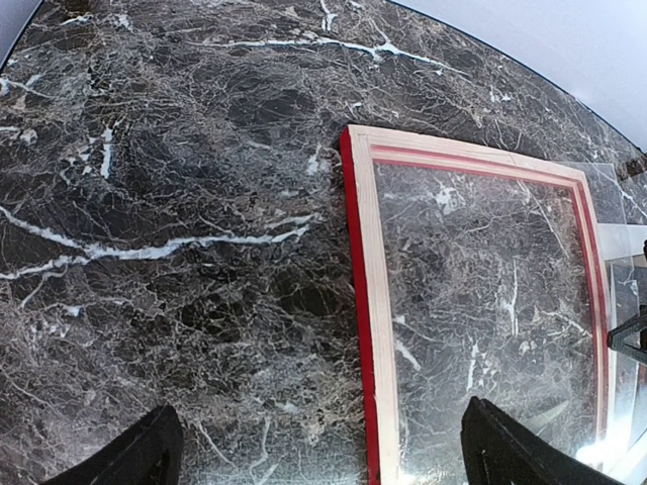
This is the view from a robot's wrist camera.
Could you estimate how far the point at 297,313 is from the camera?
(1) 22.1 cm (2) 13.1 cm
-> 1
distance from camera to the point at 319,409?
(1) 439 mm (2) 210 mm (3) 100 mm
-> 2
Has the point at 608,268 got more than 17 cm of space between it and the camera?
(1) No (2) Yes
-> 2
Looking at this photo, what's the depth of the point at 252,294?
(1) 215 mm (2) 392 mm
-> 1
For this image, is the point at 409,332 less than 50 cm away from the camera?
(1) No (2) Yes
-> 2
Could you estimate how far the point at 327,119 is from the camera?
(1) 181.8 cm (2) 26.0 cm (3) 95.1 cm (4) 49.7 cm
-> 2
